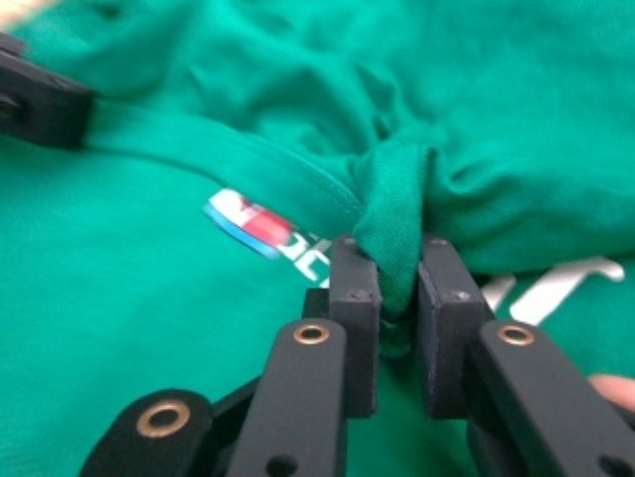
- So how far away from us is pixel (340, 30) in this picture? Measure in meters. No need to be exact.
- Estimated at 0.15 meters.
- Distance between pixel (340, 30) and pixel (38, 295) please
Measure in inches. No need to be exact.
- Just about 5 inches.
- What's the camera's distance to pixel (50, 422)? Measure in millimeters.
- Maybe 95 millimeters.
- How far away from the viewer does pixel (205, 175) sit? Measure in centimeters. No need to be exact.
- Depth: 14 centimeters.
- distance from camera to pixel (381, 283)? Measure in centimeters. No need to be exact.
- It's about 9 centimeters away.
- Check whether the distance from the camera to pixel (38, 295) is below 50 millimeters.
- no
